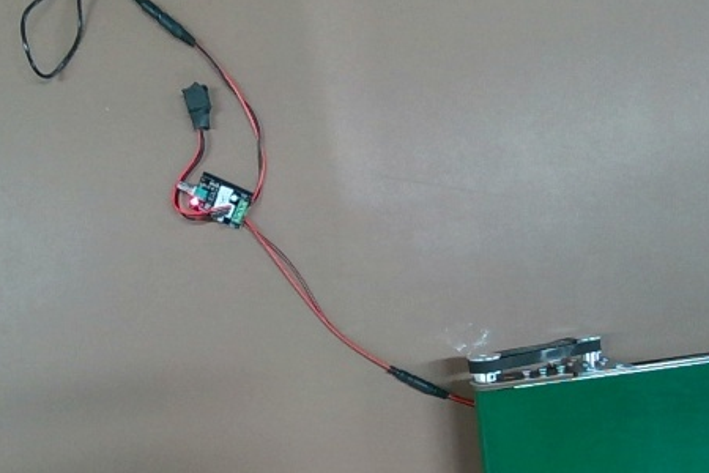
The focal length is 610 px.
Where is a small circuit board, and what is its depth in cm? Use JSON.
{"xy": [216, 194], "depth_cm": 54.2}
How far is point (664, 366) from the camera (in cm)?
50.3
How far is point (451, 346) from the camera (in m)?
0.568
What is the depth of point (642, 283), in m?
0.563
